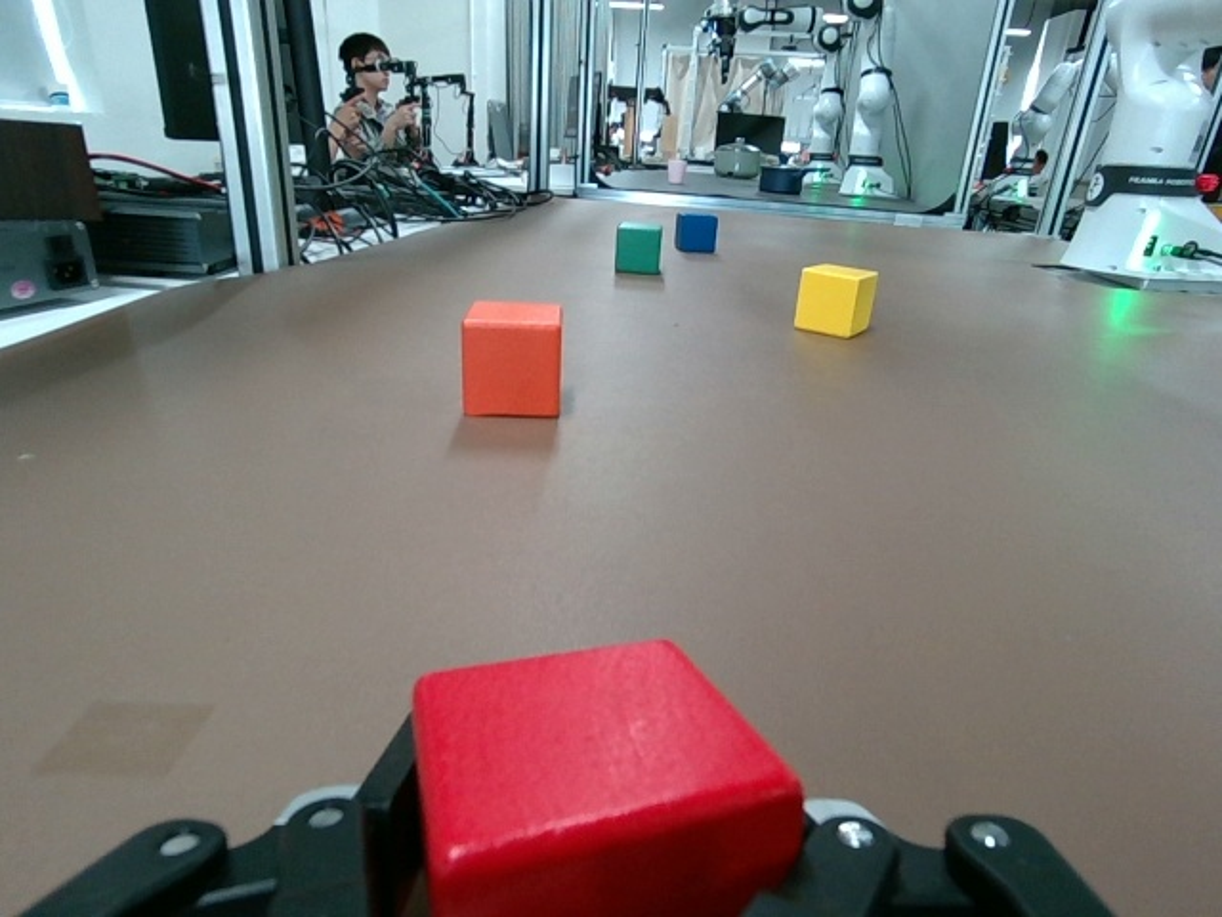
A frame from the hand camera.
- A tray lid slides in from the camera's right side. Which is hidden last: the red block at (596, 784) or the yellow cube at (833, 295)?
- the red block
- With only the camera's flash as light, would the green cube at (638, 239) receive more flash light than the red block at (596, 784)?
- no
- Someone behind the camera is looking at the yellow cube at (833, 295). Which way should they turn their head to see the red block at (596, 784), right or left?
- left
